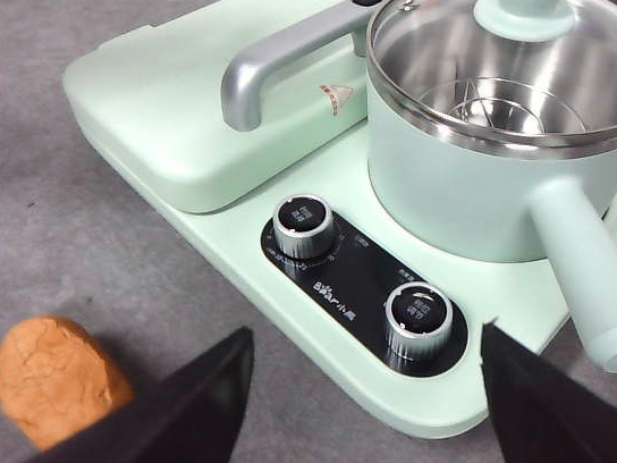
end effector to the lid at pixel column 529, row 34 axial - 17.3 cm
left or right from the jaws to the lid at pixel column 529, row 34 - Right
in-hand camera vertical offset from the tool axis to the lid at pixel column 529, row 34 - Up by 6.5 cm
